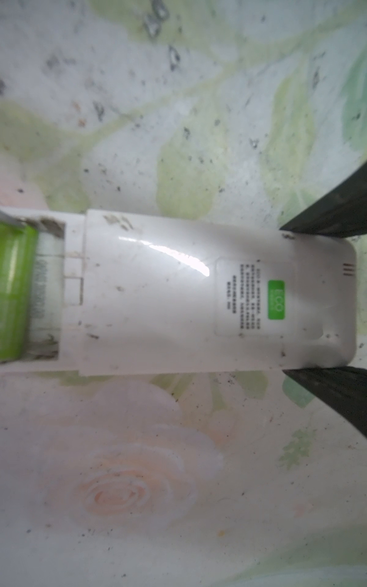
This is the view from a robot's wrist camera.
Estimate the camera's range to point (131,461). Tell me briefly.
Roughly 11.8 cm from the viewpoint.
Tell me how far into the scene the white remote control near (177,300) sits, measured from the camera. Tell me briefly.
The depth is 7.2 cm.
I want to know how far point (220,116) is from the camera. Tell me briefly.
It's roughly 7.9 cm from the lens.
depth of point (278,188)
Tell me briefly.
Roughly 9.0 cm.
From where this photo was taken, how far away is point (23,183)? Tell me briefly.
The depth is 7.5 cm.
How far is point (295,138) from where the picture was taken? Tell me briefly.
8.6 cm or so.
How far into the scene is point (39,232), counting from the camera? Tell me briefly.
7.2 cm from the camera.
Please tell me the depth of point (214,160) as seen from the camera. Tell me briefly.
Maybe 8.3 cm.
